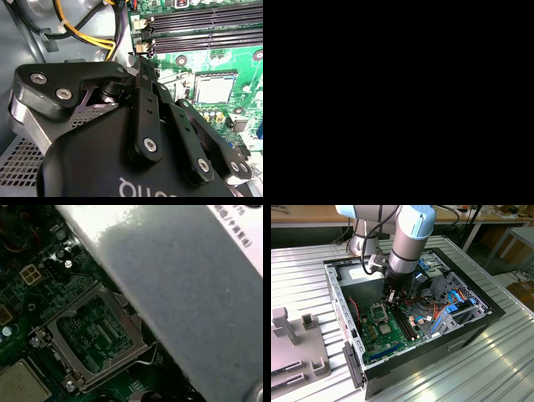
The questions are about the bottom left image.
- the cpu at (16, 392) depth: 18.5 centimetres
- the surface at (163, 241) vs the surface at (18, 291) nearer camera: the surface at (163, 241)
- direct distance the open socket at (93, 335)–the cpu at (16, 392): 5.9 centimetres
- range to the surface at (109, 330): 18.8 centimetres
